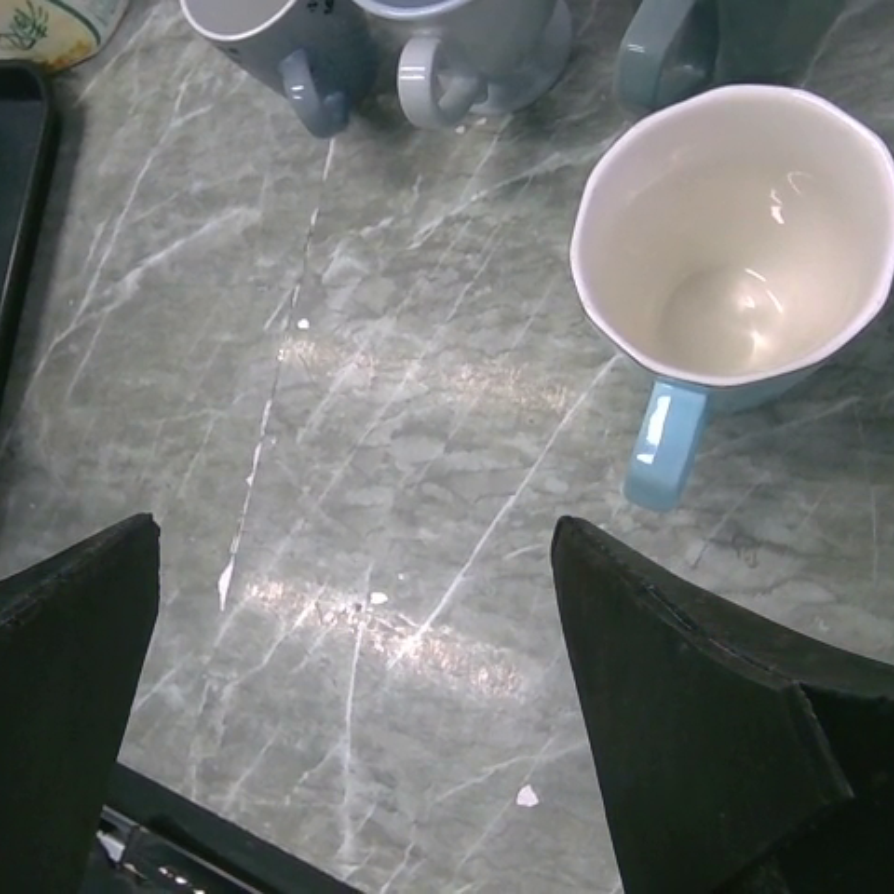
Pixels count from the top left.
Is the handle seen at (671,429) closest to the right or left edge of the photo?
Right.

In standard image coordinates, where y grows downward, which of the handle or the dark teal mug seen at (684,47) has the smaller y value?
The dark teal mug.

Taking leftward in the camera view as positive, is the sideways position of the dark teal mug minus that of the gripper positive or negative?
Negative.

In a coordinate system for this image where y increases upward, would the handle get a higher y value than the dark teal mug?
No.

